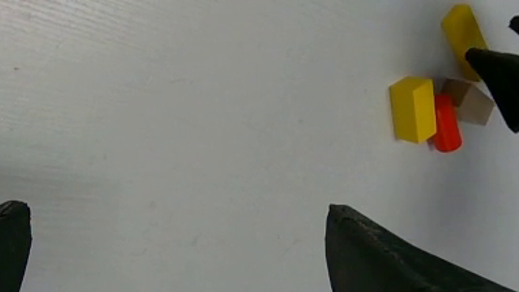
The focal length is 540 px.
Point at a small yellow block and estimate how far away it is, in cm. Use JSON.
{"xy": [412, 94], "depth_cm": 43.6}
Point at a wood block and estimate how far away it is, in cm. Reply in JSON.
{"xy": [474, 108], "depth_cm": 48.3}
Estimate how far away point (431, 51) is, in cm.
46.8
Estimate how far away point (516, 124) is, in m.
0.432
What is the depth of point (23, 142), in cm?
30.4
